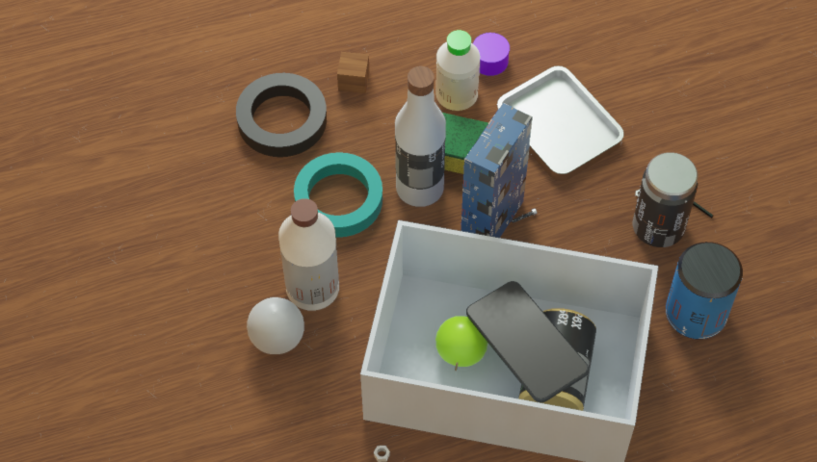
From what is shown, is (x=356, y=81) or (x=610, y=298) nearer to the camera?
(x=610, y=298)

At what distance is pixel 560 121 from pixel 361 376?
495 mm

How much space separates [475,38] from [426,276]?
0.375 metres

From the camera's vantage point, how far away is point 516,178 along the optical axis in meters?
1.901

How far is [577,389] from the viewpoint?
1.787 meters

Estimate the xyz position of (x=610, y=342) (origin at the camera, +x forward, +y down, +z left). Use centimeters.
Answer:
(188.8, 13.2, -23.9)

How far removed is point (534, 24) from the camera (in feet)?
7.005

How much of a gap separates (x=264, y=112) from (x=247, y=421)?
1.425 feet

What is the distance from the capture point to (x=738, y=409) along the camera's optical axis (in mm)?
1846

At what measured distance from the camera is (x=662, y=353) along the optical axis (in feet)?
6.178

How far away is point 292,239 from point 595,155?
43.3cm

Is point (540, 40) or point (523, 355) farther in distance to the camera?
point (540, 40)

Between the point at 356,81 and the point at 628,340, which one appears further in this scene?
the point at 356,81

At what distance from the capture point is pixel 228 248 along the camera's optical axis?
1958mm

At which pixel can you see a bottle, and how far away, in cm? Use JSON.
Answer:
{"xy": [458, 72], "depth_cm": 199.5}

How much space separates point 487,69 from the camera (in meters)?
2.082

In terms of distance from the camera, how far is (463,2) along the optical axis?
2155 mm

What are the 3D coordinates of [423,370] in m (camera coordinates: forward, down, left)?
(1.869, 0.163, -0.017)
